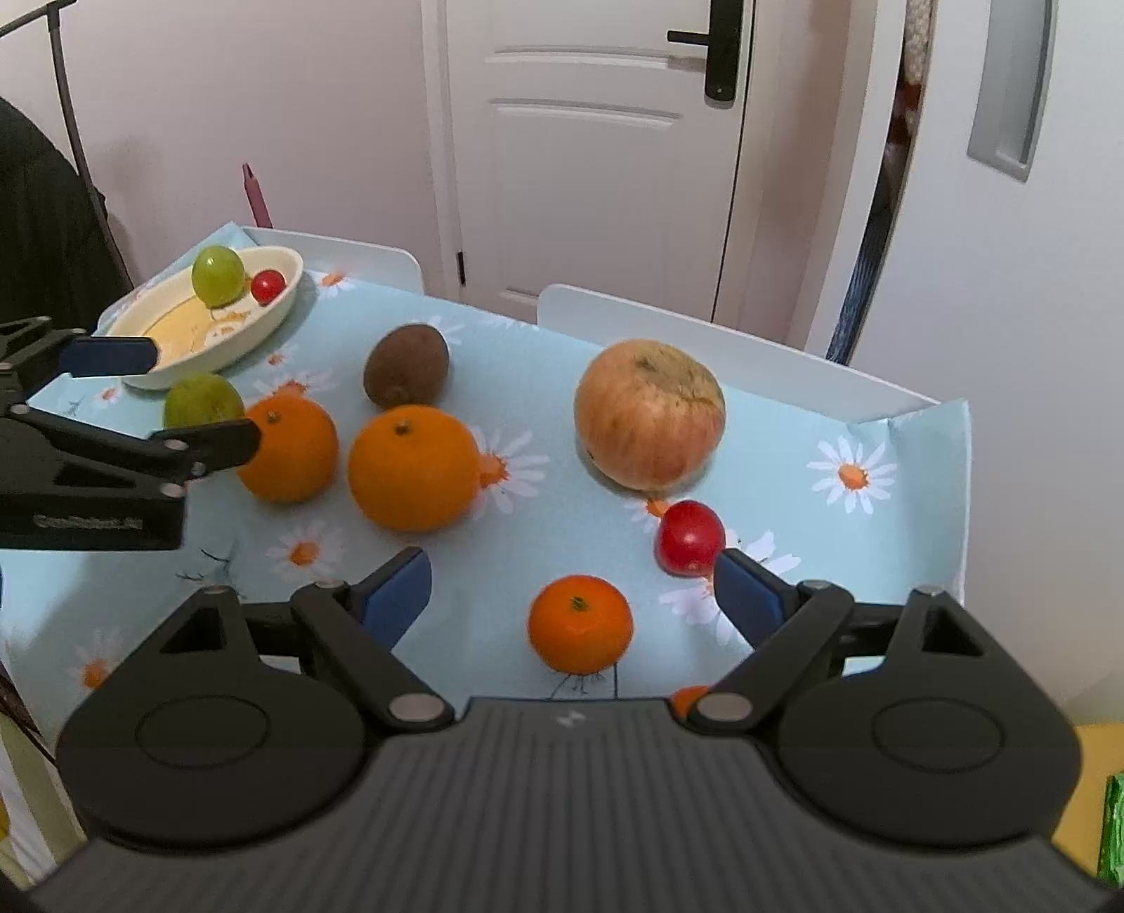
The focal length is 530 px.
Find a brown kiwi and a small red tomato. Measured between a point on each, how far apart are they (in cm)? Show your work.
Brown kiwi: pixel (407, 366), depth: about 27.9 cm
Small red tomato: pixel (693, 534), depth: about 21.0 cm
Offset across the image: about 16.1 cm
Depth offset = 27.9 - 21.0 = 6.9 cm
Distance = sqrt(offset across the image^2 + depth offset^2) = sqrt(16.1^2 + 6.9^2) = 17.5 cm
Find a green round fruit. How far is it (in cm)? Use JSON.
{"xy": [204, 397], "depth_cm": 24.1}
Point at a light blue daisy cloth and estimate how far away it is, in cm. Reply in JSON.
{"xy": [864, 508], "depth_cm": 24.1}
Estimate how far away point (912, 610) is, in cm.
7.3
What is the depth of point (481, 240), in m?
1.413
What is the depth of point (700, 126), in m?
0.948
